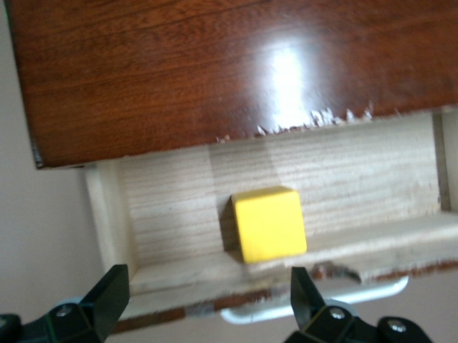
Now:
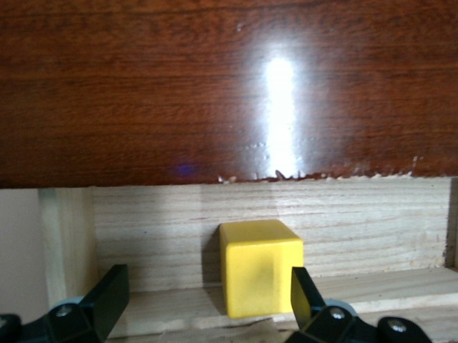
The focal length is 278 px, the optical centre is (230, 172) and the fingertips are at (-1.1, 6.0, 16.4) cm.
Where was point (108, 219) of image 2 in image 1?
[139, 200]
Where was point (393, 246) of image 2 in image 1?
[389, 197]
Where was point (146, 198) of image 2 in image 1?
[167, 179]
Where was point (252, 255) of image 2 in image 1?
[257, 208]
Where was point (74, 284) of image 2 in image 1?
[120, 248]
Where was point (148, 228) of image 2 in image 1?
[172, 204]
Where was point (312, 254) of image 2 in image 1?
[315, 213]
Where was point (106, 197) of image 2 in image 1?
[135, 183]
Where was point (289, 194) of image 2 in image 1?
[287, 162]
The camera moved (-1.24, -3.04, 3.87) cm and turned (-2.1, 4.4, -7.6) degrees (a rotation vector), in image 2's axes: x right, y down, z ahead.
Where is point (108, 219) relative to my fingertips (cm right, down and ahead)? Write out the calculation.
Same point in image 1: (139, 200)
Lens distortion: small
With the camera's turn undone = (139, 200) rotated by (2.1, -4.4, 7.6) degrees = (113, 176)
Disparity in y = 176 - 219 = -43 px
Pixels from centre = 176 - 172 = 4 px
Depth = (focal length · move down - pixels from centre · move ahead) / disparity = (278 · (-3.04) - 4 · 3.87) / (-43) = (-845.12 - 15.48) / (-43) = -860.6 / (-43) = 20.0 cm
Right of the camera = (x - centre x) · depth / focal length = (108 - 230) · 20.0 / 278 = -8.8 cm
Down from the camera = (y - centre y) · depth / focal length = (219 - 172) · 20.0 / 278 = 3.4 cm
From the fingertips = (right, down, depth) - fingertips = (-8.8, 3.4, 20.0) - (-1.1, 6.0, 16.4) = (-7.7, -2.6, 3.6) cm
Would the fingertips close on that exact spot? no
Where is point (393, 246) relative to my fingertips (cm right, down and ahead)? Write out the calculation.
Same point in image 1: (389, 197)
Lens distortion: small
With the camera's turn undone = (389, 197) rotated by (2.1, -4.4, 7.6) degrees = (358, 205)
Disparity in y = 205 - 246 = -41 px
Pixels from centre = 205 - 172 = 33 px
Depth = (focal length · move down - pixels from centre · move ahead) / disparity = (278 · (-3.04) - 33 · 3.87) / (-41) = (-845.12 - 127.71) / (-41) = -972.83 / (-41) = 23.7 cm
Right of the camera = (x - centre x) · depth / focal length = (393 - 230) · 23.7 / 278 = 13.9 cm
Down from the camera = (y - centre y) · depth / focal length = (246 - 172) · 23.7 / 278 = 6.3 cm
From the fingertips = (right, down, depth) - fingertips = (13.9, 6.3, 23.7) - (-1.1, 6.0, 16.4) = (15.0, 0.3, 7.3) cm
Would the fingertips close on that exact spot? no
